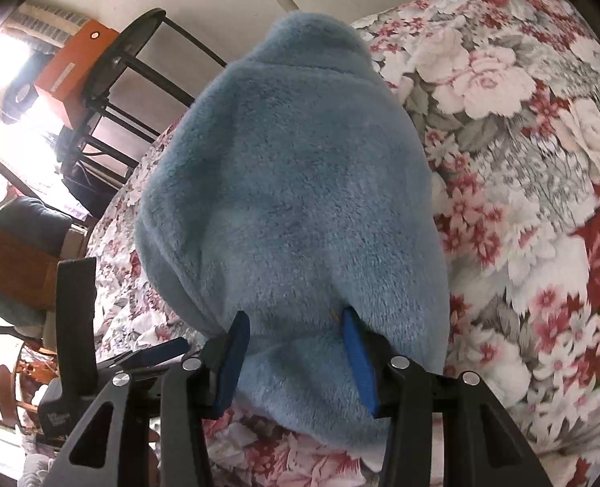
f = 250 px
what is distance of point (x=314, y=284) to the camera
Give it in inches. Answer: It's 4.3 in away.
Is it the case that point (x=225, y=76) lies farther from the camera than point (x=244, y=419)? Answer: No
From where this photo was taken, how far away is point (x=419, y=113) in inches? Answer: That's 6.7 in.
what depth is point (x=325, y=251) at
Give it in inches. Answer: About 4.2 in.
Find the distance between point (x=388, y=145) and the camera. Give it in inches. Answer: 4.0 in or so.
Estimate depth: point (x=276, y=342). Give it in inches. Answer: The depth is 4.6 in.
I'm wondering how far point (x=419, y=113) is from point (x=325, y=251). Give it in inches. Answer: Straight line: 6.2 in.
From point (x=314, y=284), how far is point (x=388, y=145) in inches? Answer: Best guess: 2.8 in.
